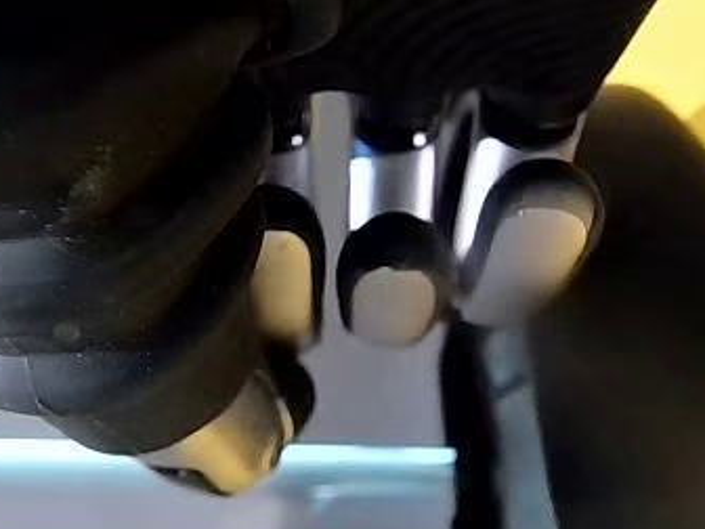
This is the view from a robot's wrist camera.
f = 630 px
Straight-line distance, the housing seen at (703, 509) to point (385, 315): 68 mm.
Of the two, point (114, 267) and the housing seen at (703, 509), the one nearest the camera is point (114, 267).
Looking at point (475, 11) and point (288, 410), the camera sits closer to point (475, 11).
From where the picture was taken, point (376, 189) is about 130 mm away.
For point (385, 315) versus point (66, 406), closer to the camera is point (66, 406).
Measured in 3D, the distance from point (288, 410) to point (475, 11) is 71 mm.
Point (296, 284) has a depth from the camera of 114 mm.
